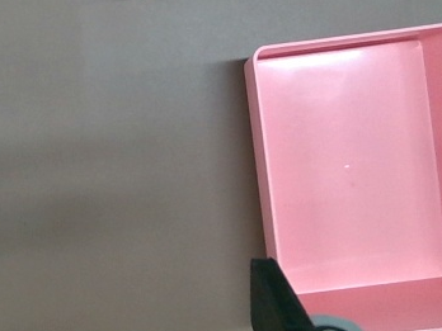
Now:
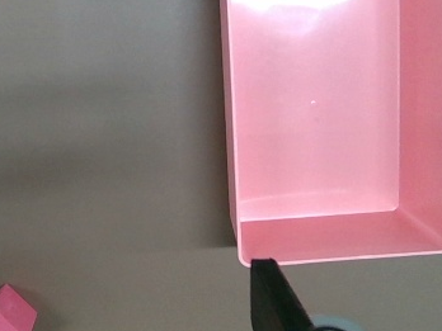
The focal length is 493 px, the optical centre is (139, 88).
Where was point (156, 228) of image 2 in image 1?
[195, 307]
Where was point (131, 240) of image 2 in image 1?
[169, 321]
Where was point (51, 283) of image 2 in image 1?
out of view
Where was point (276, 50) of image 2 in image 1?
[304, 116]
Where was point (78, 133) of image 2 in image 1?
[109, 211]
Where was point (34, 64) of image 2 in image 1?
[63, 142]
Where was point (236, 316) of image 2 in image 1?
out of view
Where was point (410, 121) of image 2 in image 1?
out of view
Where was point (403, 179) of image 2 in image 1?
out of view
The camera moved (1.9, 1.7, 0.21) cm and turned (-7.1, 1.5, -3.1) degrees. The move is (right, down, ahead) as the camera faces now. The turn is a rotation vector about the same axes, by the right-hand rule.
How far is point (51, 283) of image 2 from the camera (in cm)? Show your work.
In image 1: out of view, so can't triangulate
Depth ≈ 65.9 cm
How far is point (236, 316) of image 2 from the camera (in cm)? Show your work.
In image 1: out of view, so can't triangulate
Depth ≈ 66.3 cm
